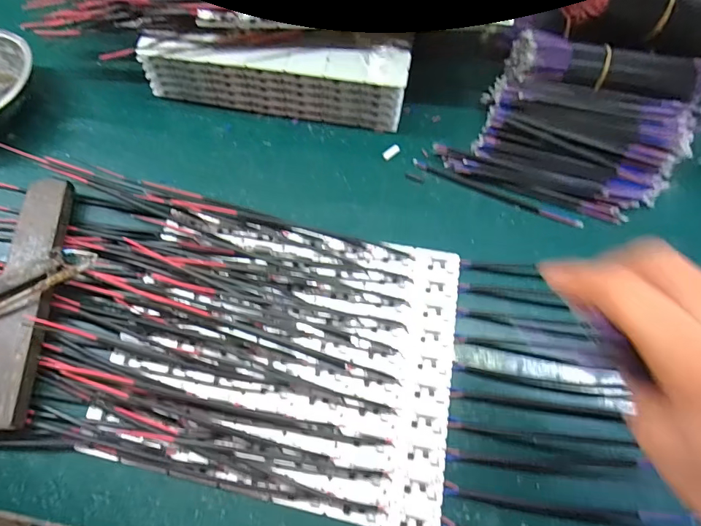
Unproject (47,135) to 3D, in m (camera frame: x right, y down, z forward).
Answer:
(-0.295, -0.124, 0.391)

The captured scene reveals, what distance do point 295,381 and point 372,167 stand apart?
20.1 centimetres

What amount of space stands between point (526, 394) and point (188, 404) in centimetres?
23.4

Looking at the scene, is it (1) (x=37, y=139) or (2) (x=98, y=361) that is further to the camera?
(1) (x=37, y=139)

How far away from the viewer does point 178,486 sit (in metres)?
0.27

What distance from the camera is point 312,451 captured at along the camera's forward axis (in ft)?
0.93

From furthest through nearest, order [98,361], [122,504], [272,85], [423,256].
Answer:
[272,85] > [423,256] > [98,361] > [122,504]

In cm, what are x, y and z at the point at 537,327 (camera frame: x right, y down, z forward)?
(13.1, 4.6, 32.5)

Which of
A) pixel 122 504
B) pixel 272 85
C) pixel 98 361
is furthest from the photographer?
pixel 272 85

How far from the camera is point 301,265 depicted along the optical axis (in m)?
0.34

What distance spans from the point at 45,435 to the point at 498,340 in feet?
1.07

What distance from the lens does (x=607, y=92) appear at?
15.47 inches

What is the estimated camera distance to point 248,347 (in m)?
0.31

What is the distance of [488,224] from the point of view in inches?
14.57

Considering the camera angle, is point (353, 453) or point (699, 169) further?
point (699, 169)

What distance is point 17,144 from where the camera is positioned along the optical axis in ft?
1.25

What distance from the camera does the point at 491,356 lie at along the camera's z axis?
321mm

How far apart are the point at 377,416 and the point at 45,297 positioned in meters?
0.26

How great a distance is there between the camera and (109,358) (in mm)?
303

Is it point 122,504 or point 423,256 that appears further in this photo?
point 423,256

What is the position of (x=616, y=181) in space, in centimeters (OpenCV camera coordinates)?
(21.6, -6.7, 38.0)

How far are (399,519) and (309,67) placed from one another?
0.35 metres

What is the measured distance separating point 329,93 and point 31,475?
0.37 m
